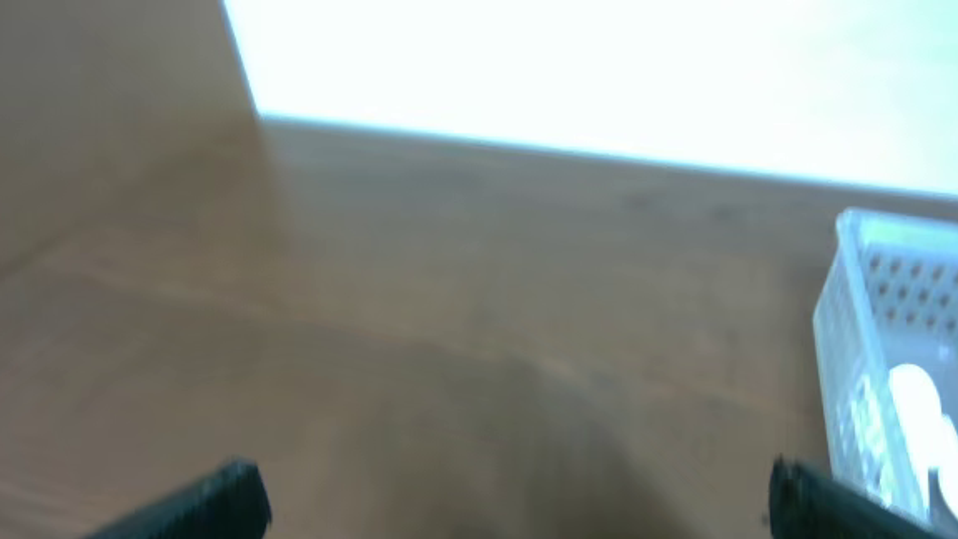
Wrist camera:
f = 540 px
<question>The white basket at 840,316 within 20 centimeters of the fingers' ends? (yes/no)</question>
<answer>No.</answer>
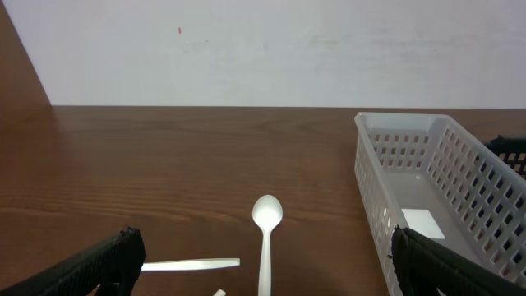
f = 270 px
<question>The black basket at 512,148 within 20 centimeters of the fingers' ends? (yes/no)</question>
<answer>No.</answer>
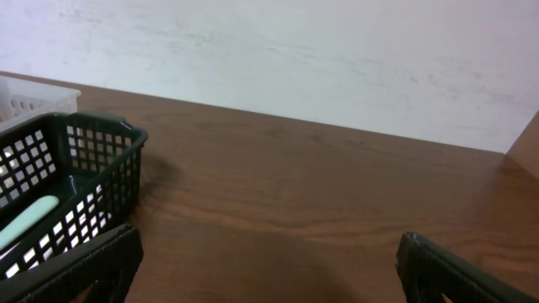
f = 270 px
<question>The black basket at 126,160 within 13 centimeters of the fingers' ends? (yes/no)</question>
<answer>No.</answer>
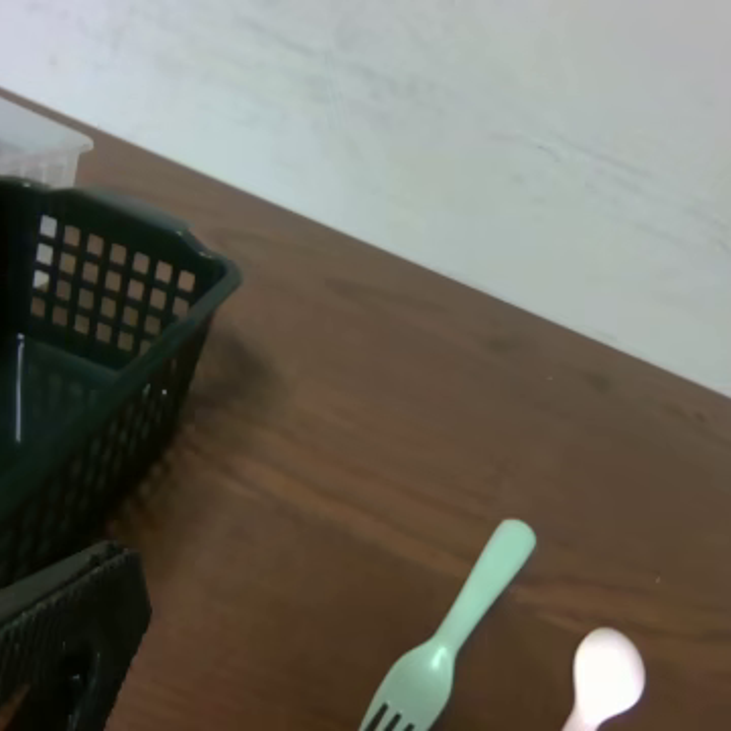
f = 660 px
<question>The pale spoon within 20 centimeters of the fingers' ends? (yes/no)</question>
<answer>No.</answer>
